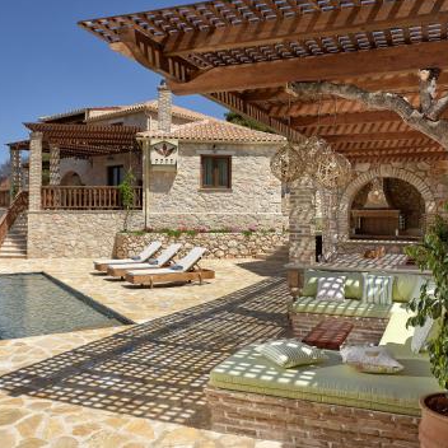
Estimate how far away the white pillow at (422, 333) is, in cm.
469.5
